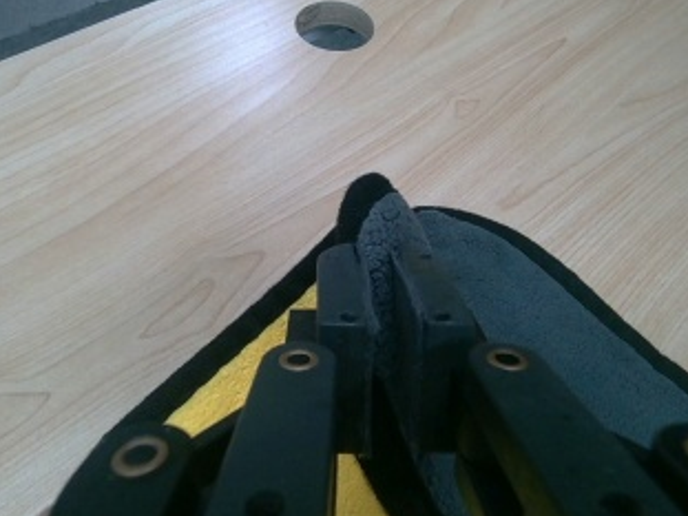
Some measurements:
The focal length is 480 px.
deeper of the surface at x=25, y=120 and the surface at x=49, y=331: the surface at x=25, y=120
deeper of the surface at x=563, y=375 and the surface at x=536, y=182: the surface at x=536, y=182
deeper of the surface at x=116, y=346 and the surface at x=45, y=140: the surface at x=45, y=140
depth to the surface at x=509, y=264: 217 mm
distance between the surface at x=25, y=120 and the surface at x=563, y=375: 280 mm
